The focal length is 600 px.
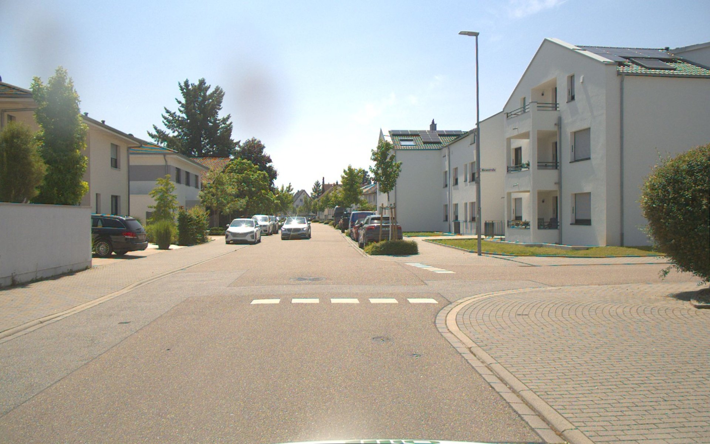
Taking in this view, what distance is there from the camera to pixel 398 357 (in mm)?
6652

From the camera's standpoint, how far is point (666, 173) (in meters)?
11.0

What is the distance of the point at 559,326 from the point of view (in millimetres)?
8036

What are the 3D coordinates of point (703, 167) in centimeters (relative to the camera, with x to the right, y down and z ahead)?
(606, -86, 1057)

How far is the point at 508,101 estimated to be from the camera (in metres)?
36.3

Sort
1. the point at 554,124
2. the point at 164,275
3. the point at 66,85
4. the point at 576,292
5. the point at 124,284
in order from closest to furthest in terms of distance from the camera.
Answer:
the point at 576,292 → the point at 124,284 → the point at 164,275 → the point at 66,85 → the point at 554,124

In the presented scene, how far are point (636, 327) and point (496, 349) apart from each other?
7.76 feet

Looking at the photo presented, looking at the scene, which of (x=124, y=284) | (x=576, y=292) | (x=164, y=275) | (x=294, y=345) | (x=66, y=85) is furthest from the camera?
(x=66, y=85)

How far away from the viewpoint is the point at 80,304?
1098cm

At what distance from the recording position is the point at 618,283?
43.5 ft

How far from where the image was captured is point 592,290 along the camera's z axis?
1184cm

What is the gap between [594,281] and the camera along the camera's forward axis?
13.8 m

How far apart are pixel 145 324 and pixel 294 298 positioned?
9.42 ft

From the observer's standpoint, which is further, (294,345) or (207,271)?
(207,271)

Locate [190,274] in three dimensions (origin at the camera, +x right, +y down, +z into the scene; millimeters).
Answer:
(-4588, 1442, 16085)

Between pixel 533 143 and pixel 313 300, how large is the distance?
22189 millimetres

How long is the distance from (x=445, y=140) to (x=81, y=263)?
43890mm

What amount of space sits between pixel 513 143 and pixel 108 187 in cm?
2363

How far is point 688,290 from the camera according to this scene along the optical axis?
11.4 m

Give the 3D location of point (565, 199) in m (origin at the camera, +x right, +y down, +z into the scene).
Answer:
(10.20, -0.91, 29.68)

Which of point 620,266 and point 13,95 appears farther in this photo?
point 13,95

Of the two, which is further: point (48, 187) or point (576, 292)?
point (48, 187)

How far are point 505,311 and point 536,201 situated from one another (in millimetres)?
21572
